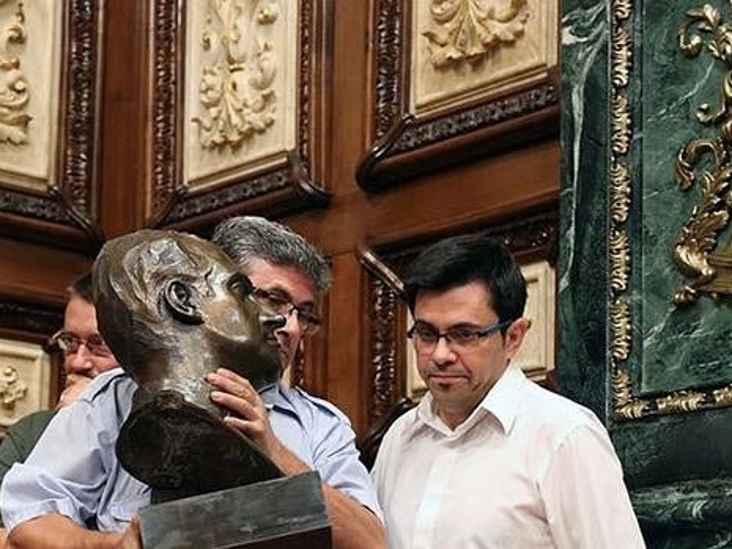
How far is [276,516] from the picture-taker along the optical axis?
7.25 feet

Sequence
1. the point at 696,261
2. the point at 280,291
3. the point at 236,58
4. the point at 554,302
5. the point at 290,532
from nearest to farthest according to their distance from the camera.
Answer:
the point at 290,532
the point at 280,291
the point at 696,261
the point at 554,302
the point at 236,58

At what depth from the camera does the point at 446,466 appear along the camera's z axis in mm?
2992

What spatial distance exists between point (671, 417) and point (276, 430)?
1167 mm

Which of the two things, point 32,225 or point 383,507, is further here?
point 32,225

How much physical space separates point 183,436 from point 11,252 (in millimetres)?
2993

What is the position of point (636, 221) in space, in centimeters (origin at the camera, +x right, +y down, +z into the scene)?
(50, -10, 352)

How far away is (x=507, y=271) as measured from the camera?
119 inches

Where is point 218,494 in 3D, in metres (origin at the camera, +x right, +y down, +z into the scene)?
(-0.17, 0.26, 2.23)

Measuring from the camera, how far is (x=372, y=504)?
2416mm

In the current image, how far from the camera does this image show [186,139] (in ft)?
16.9

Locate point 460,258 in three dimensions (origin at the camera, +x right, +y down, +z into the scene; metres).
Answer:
(0.15, -0.02, 2.98)

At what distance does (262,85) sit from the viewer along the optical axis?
4974 mm

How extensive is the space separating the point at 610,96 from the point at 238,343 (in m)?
1.52

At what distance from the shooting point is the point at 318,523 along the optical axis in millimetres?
2203

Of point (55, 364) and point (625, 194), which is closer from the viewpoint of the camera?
point (625, 194)

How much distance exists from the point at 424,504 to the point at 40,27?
2722 millimetres

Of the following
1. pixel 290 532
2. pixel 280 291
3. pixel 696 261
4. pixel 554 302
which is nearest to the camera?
pixel 290 532

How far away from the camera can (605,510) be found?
274 centimetres

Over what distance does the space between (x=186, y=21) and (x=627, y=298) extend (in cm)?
212

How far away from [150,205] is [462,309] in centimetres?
236

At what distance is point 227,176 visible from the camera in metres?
5.01

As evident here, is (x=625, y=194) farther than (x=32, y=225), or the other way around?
(x=32, y=225)
